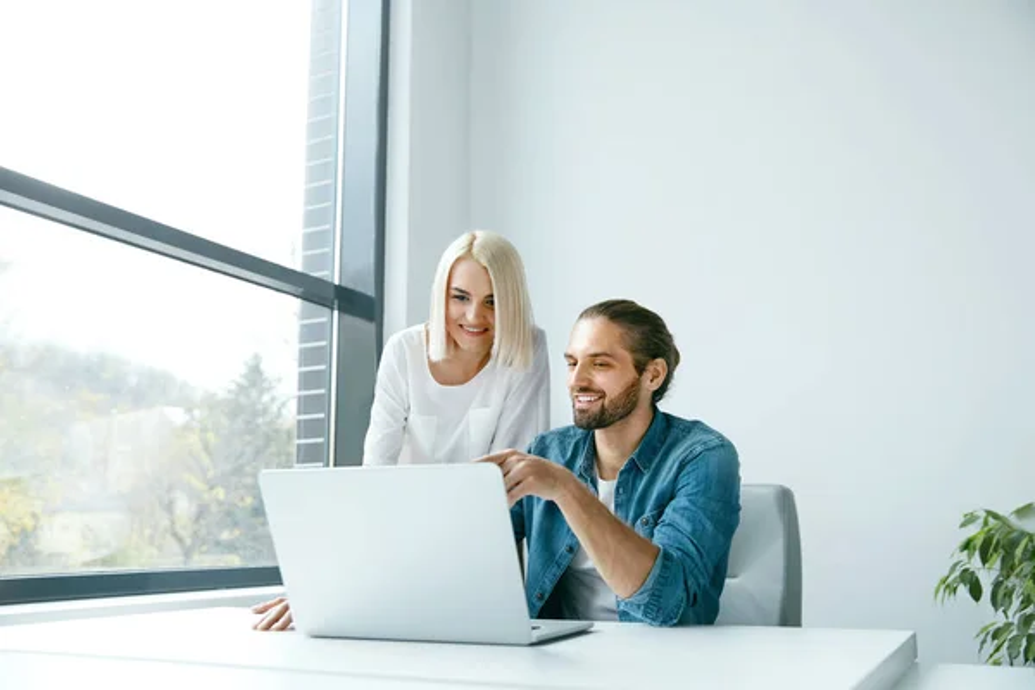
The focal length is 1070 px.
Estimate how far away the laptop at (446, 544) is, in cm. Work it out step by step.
Edge pixels: (291, 623), (593, 623)
True size ≈ 34.7 cm
Apparent size = 593 − 291 = 302 px
Distance from the camera = focal length × true size / apparent size = 1070 × 34.7 / 302 = 122.9 cm
